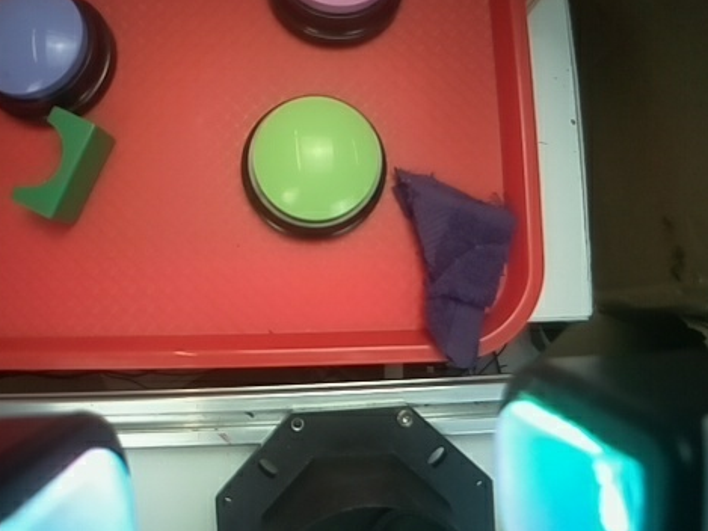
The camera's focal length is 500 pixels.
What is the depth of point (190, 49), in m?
0.308
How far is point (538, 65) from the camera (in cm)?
31.7
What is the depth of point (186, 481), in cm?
28.4
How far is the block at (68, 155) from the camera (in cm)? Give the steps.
Real size ≈ 5.9 cm
Edges: (40, 214), (86, 119)
Size in pixels = √((86 - 40)² + (214 - 119)²) = 106 px
Distance = focal length · real size / size in pixels = 500 · 5.9 / 106 = 27.8 cm
